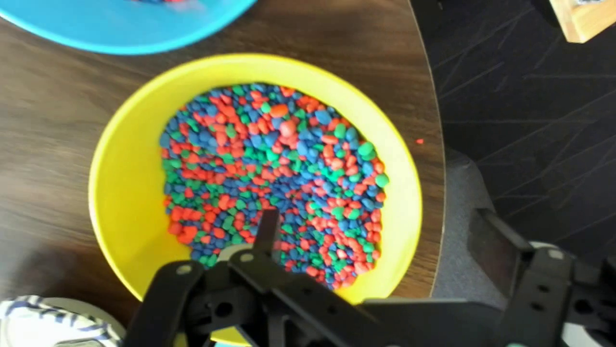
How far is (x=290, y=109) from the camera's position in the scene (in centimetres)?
20.4

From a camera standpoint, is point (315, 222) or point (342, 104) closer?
point (342, 104)

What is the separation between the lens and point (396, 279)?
211mm

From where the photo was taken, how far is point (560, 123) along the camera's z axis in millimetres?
1274

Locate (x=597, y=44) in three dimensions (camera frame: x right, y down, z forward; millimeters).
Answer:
(941, -431, 1161)

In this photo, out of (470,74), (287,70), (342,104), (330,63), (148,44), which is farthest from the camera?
(470,74)

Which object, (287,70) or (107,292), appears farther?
(107,292)

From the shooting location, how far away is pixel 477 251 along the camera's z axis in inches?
6.00

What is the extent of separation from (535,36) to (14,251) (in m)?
1.394

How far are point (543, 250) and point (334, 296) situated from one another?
0.080 m

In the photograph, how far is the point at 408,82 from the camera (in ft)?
0.746

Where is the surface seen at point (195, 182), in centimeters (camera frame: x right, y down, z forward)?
(-7.4, 0.4, 22.8)

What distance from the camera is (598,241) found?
1484 mm

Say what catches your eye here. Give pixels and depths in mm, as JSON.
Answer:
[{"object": "blue bowl", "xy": [144, 33], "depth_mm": 161}]

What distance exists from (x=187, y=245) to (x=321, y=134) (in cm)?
11.9

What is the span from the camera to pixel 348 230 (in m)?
0.232

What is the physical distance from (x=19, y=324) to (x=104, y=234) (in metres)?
0.141

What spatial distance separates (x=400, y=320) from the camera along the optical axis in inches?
3.51
